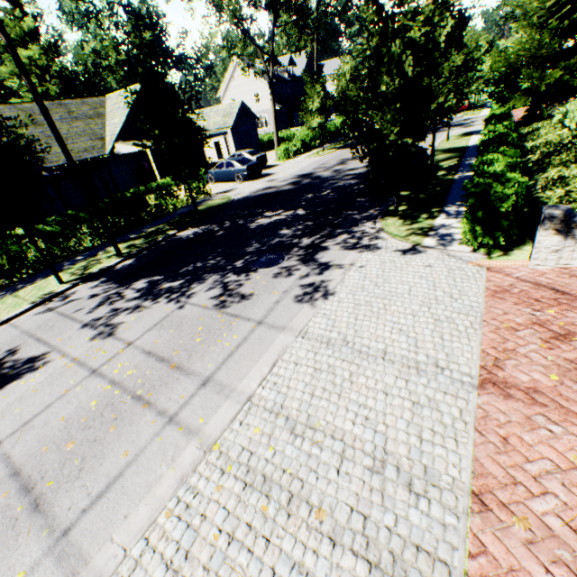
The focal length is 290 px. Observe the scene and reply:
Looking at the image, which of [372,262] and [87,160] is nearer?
[372,262]

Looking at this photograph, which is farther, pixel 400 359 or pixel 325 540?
pixel 400 359

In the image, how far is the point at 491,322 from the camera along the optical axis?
5578 mm

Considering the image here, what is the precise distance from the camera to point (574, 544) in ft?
9.21

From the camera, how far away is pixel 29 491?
14.1 feet

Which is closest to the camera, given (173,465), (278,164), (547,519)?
(547,519)

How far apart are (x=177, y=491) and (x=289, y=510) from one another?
1596mm

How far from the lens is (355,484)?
363 cm

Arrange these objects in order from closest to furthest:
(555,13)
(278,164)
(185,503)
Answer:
(185,503) → (555,13) → (278,164)

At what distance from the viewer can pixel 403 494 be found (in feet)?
11.4

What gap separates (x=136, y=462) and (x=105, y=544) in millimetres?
975

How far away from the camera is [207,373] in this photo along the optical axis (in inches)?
225

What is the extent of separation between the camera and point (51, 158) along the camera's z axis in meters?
20.3

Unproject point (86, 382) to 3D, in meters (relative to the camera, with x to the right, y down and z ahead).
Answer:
(-4.27, 1.99, 6.09)

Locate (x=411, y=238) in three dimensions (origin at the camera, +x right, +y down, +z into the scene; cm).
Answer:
(384, -156, 900)

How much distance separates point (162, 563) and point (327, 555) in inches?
74.4

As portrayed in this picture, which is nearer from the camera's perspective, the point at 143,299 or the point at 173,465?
the point at 173,465

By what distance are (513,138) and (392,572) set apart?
560 inches

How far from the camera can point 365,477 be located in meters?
3.68

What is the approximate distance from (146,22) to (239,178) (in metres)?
71.7

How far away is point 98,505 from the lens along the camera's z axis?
3953 mm

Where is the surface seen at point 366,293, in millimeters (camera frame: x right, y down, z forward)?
(1899, 121, 7023)

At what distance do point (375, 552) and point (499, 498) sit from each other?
1551 millimetres
